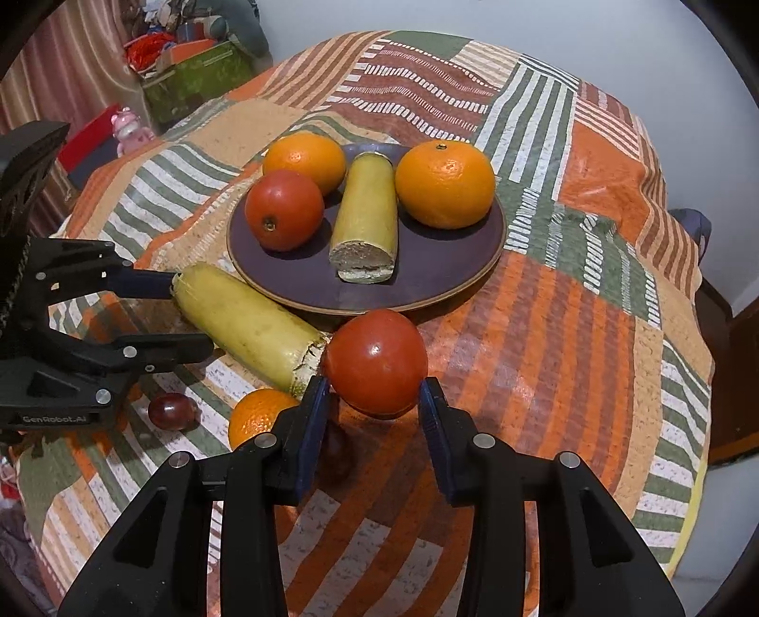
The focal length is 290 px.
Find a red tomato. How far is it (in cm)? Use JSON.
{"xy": [375, 359], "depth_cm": 11.3}
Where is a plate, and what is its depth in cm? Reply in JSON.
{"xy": [439, 262], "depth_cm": 17.0}
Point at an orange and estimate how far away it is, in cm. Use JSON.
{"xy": [444, 181], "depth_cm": 15.5}
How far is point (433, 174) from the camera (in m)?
0.156
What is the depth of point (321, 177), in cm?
18.6
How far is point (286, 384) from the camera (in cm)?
12.1
